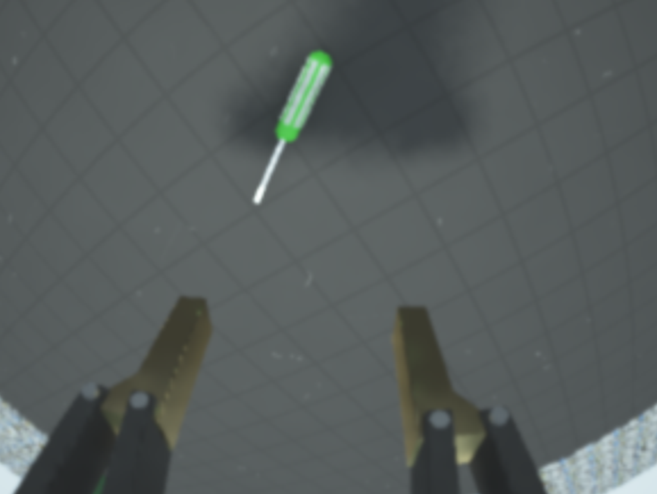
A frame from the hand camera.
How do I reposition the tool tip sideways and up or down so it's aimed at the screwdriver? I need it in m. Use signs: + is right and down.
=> -0.009, -0.044
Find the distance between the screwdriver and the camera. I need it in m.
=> 0.198
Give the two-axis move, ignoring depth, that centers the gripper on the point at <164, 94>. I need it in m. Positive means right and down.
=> -0.088, -0.053
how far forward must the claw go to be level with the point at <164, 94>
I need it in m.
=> 0.120
